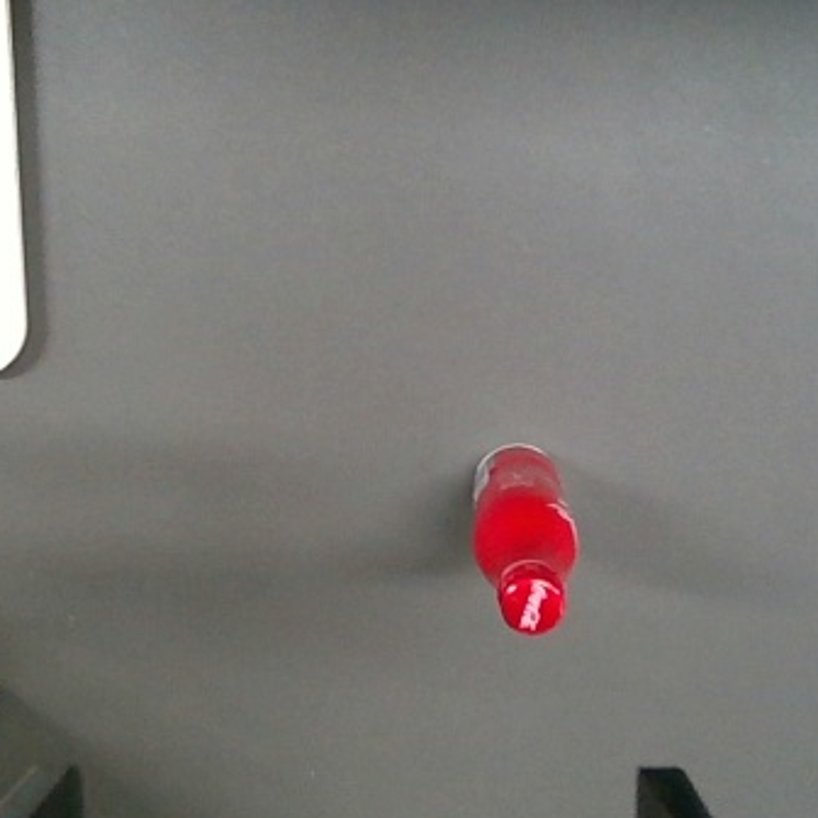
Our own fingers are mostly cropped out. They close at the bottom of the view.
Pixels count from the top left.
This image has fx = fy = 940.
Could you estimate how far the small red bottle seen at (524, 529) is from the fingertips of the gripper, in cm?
My estimate: 29.5 cm.
